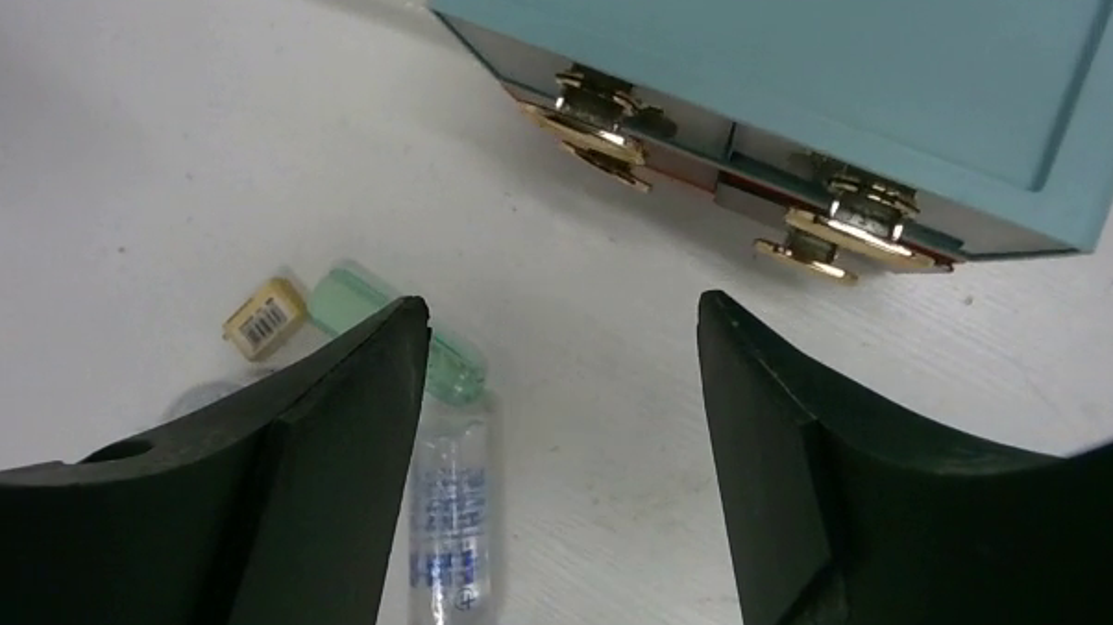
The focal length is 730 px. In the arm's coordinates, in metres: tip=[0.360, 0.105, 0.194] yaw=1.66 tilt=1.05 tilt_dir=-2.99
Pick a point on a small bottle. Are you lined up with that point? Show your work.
Small bottle: pixel (450, 605)
Spot straight below the gripper: (626, 324)
Error right in the picture ≈ -0.070 m
Error up in the picture ≈ -0.108 m
Picture right, in the arm's axes = (cos(yaw), sin(yaw)) = (cos(1.66), sin(1.66)) = (-0.089, 0.996)
Picture up, in the arm's axes = (-sin(yaw), cos(yaw)) = (-0.996, -0.089)
Move = error right × picture right + error up × picture up = -0.070 × (-0.089, 0.996) + (-0.108) × (-0.996, -0.089) = (0.114, -0.060) m
Target = tip + move = (0.360, 0.105) + (0.114, -0.060) = (0.474, 0.045) m
Length of the move = √(0.114² + (-0.060)²) = 0.129 m
Lined up (within 0.02 m)? 0.129 ≥ 0.02, so no
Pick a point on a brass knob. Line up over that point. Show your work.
Brass knob: pixel (803, 250)
Spot straight below the gripper: (626, 324)
Error right in the picture ≈ 0.067 m
Error up in the picture ≈ 0.024 m
Picture right, in the arm's axes = (cos(yaw), sin(yaw)) = (cos(1.66), sin(1.66)) = (-0.089, 0.996)
Picture up, in the arm's axes = (-sin(yaw), cos(yaw)) = (-0.996, -0.089)
Move = error right × picture right + error up × picture up = 0.067 × (-0.089, 0.996) + 0.024 × (-0.996, -0.089) = (-0.030, 0.065) m
Target = tip + move = (0.360, 0.105) + (-0.030, 0.065) = (0.330, 0.170) m
Length of the move = √((-0.030)² + 0.065²) = 0.072 m
Lined up before the move (within 0.02 m)? 0.072 ≥ 0.02, so no
